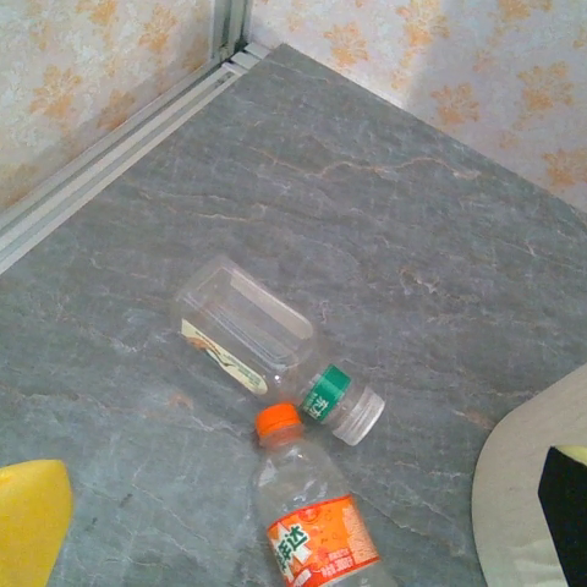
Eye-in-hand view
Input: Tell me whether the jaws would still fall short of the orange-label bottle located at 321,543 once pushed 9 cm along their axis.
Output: yes
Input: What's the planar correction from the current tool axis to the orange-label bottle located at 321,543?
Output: right by 0.4 in, down by 6.8 in
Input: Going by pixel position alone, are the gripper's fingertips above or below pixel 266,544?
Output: above
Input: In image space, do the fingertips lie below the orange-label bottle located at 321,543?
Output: no
